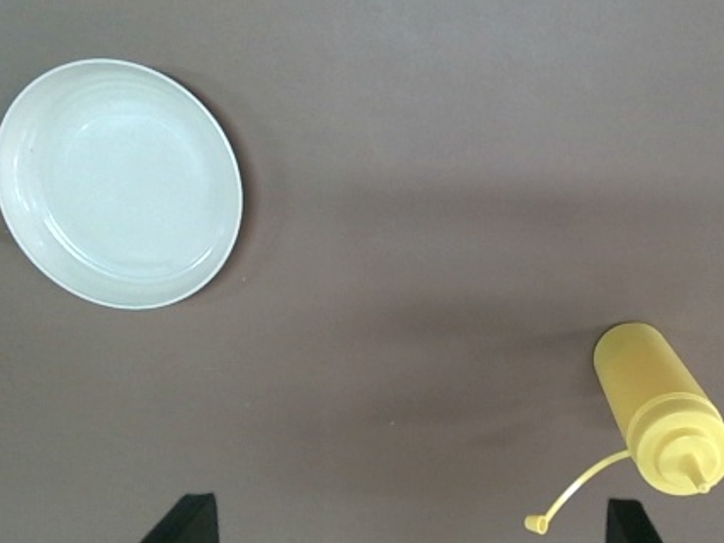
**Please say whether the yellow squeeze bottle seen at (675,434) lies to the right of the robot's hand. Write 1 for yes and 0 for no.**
1

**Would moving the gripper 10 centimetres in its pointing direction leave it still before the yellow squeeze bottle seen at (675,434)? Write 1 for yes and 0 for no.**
1

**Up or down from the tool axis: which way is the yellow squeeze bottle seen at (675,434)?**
down

